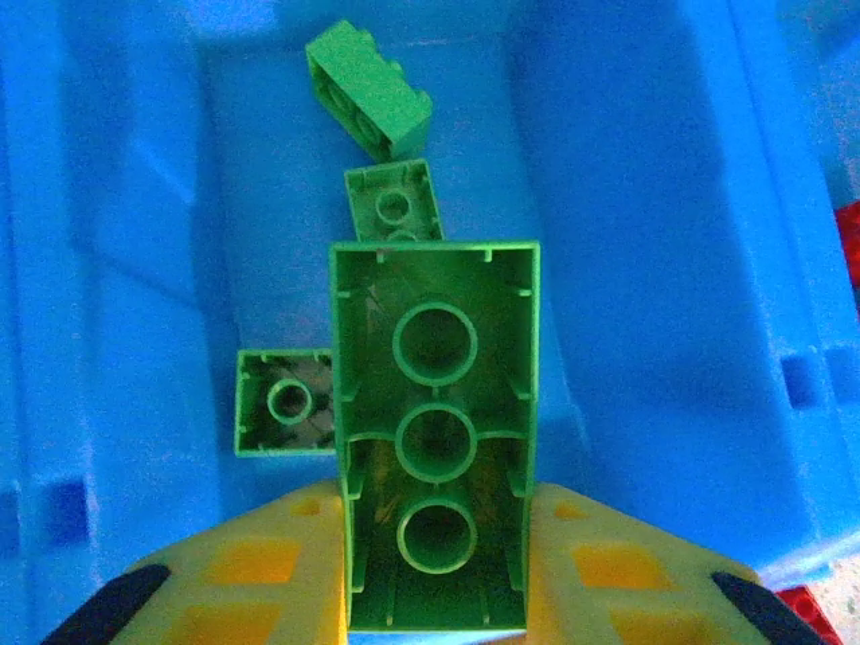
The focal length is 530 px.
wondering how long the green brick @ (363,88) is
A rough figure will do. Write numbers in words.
Two inches.

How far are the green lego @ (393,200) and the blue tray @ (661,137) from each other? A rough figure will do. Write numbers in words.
Four inches.

